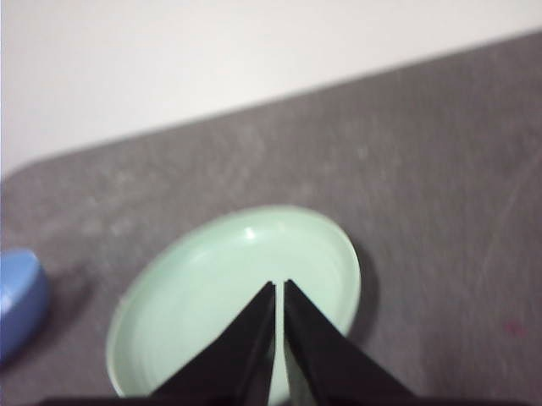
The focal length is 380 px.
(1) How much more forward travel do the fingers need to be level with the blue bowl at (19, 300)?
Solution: approximately 17.5 cm
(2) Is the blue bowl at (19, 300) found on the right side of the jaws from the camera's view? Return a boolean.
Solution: false
